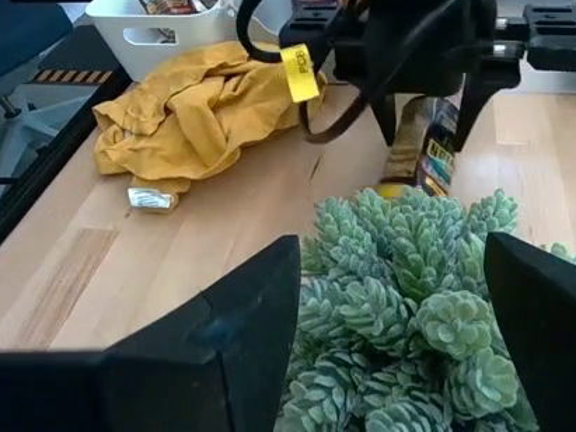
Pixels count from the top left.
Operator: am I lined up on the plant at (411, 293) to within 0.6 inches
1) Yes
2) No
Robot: 2)
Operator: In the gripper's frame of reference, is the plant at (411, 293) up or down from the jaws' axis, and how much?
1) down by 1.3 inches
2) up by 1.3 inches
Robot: 1)
